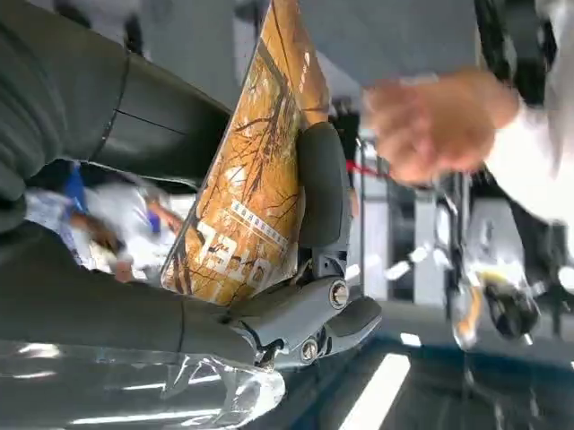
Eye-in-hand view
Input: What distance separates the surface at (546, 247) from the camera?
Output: Along the camera's viewing axis, the surface at (546, 247) is 164 centimeters out.
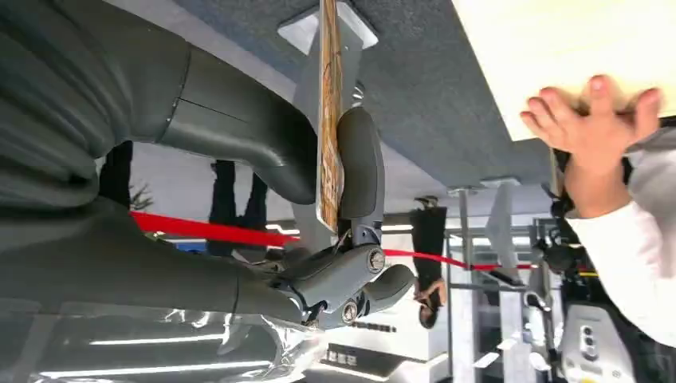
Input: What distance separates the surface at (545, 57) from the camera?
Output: Along the camera's viewing axis, the surface at (545, 57) is 34 centimeters out.
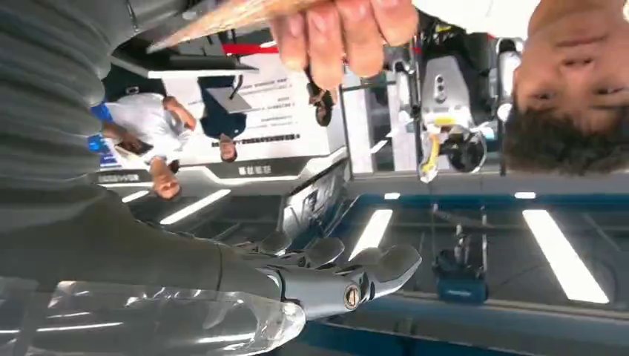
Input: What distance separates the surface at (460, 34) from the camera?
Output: Along the camera's viewing axis, the surface at (460, 34) is 163 centimeters out.
